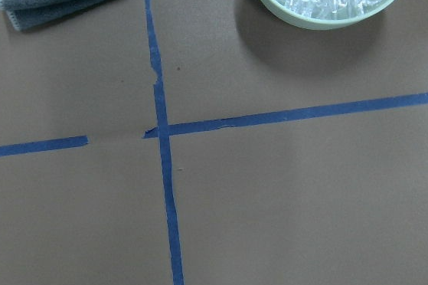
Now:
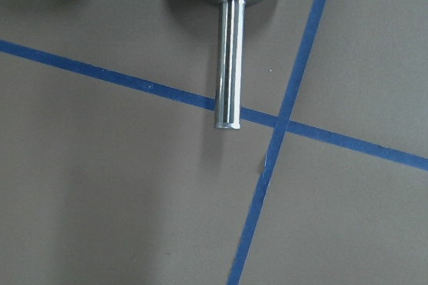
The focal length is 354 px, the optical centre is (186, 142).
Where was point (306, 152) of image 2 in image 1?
out of view
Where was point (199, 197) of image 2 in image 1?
out of view
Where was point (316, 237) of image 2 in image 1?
out of view
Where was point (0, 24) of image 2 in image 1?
[314, 92]
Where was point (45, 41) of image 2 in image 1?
[362, 91]
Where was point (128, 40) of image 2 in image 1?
out of view
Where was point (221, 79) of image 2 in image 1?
out of view
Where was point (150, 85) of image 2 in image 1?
out of view
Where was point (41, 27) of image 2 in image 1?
[353, 80]
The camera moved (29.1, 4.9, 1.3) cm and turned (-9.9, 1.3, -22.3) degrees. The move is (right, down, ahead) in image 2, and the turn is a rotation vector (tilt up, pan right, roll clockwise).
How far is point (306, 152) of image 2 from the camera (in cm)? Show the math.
Match in image 1: out of view, so can't triangulate
Depth by eye ≈ 30.5 cm
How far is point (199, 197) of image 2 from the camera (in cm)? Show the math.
Match in image 1: out of view, so can't triangulate
Depth by eye ≈ 31.1 cm
